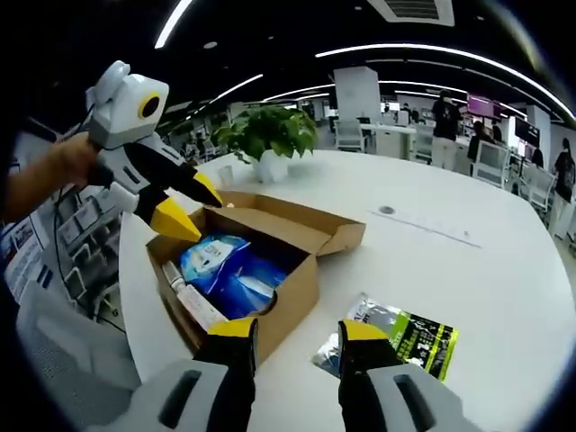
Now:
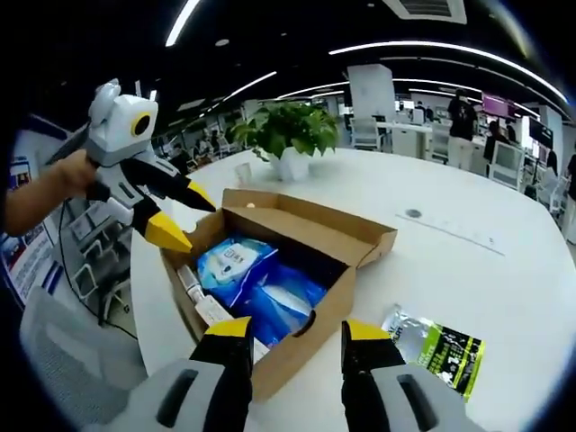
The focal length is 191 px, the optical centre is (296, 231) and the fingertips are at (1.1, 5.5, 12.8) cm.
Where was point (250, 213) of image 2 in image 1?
[229, 212]
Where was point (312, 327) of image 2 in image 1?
[275, 307]
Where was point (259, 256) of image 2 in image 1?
[234, 248]
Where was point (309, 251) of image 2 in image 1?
[278, 243]
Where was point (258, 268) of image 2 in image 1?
[232, 260]
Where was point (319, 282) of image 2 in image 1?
[283, 269]
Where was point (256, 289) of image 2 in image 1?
[231, 278]
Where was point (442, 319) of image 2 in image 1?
[410, 307]
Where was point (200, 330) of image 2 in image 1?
[181, 316]
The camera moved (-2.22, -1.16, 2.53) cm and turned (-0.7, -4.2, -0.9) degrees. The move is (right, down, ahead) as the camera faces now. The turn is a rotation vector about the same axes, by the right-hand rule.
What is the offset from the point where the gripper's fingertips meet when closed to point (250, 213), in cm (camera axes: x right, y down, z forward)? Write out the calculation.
Same point in image 1: (229, 212)
Lens distortion: small
Without the rotation = (229, 212) rotated by (0.7, 4.2, 0.9) degrees = (245, 209)
Shift in x = 245 - 250 = -5 px, too small to triangulate
Depth by eye ~ 34.6 cm
Right of the camera ~ -8.5 cm
Down from the camera ~ -3.3 cm
Offset = (right, down, depth) - fingertips = (-8.5, -3.3, 34.6) - (1.1, 5.5, 12.8) = (-9.6, -8.8, 21.8) cm
Between the fingers? no
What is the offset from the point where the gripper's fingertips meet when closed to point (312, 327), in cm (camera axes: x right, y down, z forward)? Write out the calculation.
Same point in image 1: (275, 307)
Lens distortion: too large to triangulate
Depth by eye ~ 15.3 cm
Right of the camera ~ 1.4 cm
Down from the camera ~ 8.4 cm
Offset = (right, down, depth) - fingertips = (1.4, 8.4, 15.3) - (1.1, 5.5, 12.8) = (0.3, 2.9, 2.5) cm
Between the fingers? no
